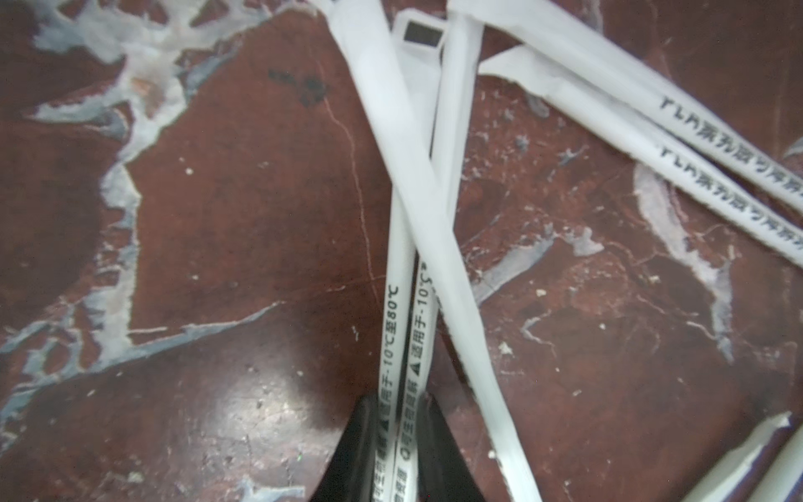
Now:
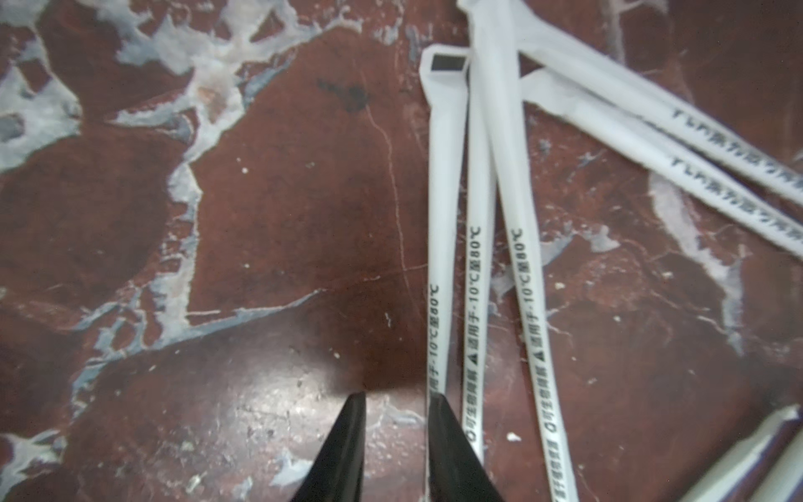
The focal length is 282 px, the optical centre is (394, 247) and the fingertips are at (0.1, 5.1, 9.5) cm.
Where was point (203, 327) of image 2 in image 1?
[147, 346]
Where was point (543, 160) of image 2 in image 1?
[521, 158]
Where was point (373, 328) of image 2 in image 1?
[339, 342]
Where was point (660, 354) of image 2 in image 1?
[648, 362]
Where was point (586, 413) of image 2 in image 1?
[571, 426]
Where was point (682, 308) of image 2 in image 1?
[670, 314]
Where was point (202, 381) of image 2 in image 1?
[149, 406]
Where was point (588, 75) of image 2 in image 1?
[571, 55]
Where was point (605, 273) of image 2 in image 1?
[589, 278]
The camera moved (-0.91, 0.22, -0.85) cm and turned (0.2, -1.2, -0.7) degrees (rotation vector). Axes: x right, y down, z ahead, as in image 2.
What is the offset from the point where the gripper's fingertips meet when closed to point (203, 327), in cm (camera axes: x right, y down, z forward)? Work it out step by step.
In image 1: (147, 346)
Lens distortion: small
Without the rotation = (147, 346) rotated by (-0.2, 1.2, 0.7) degrees = (156, 342)
Disparity in x = 156 - 203 = -47 px
Pixels from centre = 156 - 394 = -238 px
Depth = (focal length * move right - pixels from centre * move ahead) / disparity = (282 * (-0.91) - (-238) * (-0.85)) / (-47) = (-256.62 - 202.3) / (-47) = -458.92 / (-47) = 9.8 cm
Right of the camera ~ -6.7 cm
Down from the camera ~ 2.6 cm
From the fingertips = (right, down, depth) - fingertips = (-6.7, 2.6, 9.8) - (0.1, 5.1, 9.5) = (-6.8, -2.5, 0.3) cm
If I closed now, would that point be between the fingertips? no
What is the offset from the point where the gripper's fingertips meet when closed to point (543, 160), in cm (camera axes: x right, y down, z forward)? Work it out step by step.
In image 1: (521, 158)
Lens distortion: small
Without the rotation = (521, 158) rotated by (-0.2, 1.2, 0.7) degrees = (529, 160)
Disparity in x = 529 - 543 = -14 px
Pixels from centre = 529 - 394 = 135 px
Depth = (focal length * move right - pixels from centre * move ahead) / disparity = (282 * (-0.91) - 135 * (-0.85)) / (-14) = (-256.62 - (-114.75)) / (-14) = -141.87 / (-14) = 10.1 cm
Right of the camera ~ 5.4 cm
Down from the camera ~ -2.9 cm
From the fingertips = (right, down, depth) - fingertips = (5.4, -2.9, 10.1) - (0.1, 5.1, 9.5) = (5.3, -8.0, 0.6) cm
If I closed now, would that point be between the fingertips? no
